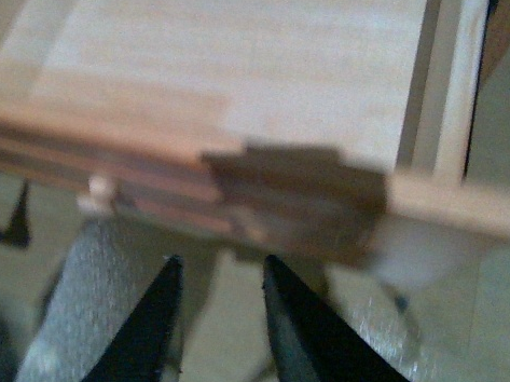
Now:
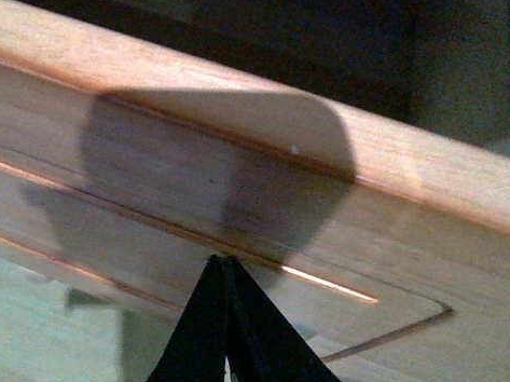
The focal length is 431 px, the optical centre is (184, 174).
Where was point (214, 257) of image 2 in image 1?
on the gripper
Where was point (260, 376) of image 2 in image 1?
on the gripper
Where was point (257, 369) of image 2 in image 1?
on the gripper
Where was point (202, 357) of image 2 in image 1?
on the gripper
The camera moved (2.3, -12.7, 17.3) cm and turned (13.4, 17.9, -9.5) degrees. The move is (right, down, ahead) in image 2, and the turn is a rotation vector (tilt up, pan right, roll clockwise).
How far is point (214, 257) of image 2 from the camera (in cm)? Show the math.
In image 1: it moves with the camera, so can't triangulate
Estimated depth ~ 9.2 cm
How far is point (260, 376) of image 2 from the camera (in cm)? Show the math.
In image 1: it moves with the camera, so can't triangulate
Estimated depth ~ 6.6 cm
